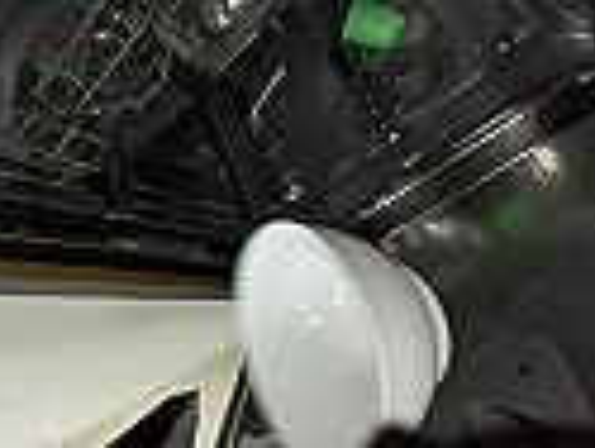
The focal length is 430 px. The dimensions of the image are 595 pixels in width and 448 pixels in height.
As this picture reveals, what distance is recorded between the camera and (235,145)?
0.714m

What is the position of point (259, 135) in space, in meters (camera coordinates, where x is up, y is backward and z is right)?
(0.154, -0.746, -0.067)

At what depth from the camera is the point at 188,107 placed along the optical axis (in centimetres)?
75.9

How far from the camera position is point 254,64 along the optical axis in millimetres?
773

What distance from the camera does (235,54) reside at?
0.773m

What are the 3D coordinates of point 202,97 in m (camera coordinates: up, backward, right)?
(0.225, -0.756, -0.170)

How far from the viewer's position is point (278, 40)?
76.7 centimetres

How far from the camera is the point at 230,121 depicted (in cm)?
72.8

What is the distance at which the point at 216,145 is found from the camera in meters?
0.732

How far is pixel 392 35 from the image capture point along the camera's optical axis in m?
0.644

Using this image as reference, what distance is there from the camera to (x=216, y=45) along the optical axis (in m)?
0.759
